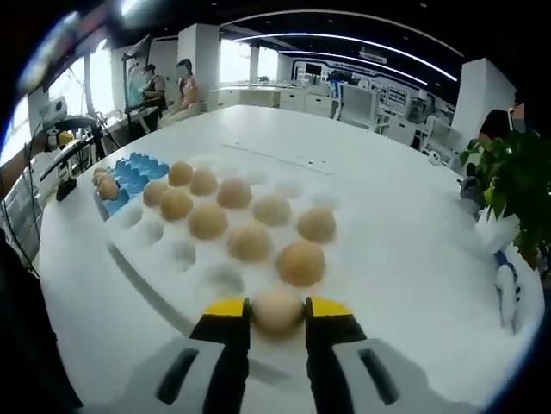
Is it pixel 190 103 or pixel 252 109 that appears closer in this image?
pixel 252 109

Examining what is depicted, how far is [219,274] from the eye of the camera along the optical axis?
0.461 feet

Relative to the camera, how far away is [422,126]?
6.772ft

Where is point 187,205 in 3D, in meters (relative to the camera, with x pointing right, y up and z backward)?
(-0.104, 0.007, -0.191)

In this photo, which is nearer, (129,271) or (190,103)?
(129,271)

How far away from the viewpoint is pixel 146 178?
0.817 feet

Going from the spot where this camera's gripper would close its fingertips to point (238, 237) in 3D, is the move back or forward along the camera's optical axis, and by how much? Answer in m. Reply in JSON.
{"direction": "forward", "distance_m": 0.030}

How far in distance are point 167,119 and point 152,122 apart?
0.291 meters

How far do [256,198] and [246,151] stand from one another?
0.235 meters

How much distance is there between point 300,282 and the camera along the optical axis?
5.37 inches

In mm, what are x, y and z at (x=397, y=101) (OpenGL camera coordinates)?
(5101, 4716, -5382)

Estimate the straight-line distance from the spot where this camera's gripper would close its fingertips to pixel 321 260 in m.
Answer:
0.030

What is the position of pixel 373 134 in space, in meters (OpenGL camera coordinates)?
(0.421, 0.339, -0.667)

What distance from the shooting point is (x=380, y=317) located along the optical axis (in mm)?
140

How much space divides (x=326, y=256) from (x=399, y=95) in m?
8.649

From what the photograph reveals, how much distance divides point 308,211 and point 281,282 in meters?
0.081

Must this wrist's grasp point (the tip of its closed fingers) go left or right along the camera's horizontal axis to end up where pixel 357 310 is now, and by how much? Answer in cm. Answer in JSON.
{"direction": "right", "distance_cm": 6.8}

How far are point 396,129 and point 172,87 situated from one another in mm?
4730

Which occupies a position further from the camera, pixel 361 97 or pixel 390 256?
pixel 361 97

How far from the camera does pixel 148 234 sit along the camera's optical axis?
165 millimetres

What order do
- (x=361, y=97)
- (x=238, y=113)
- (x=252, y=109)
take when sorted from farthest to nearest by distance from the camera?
(x=361, y=97) → (x=252, y=109) → (x=238, y=113)

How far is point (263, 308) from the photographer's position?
9.9 centimetres

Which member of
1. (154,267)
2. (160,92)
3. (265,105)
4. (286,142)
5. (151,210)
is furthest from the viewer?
(265,105)

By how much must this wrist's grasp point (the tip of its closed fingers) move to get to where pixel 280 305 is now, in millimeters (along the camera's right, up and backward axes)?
(-10, -2, 27)

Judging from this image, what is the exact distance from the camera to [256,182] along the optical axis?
246 mm

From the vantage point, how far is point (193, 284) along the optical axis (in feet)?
0.430
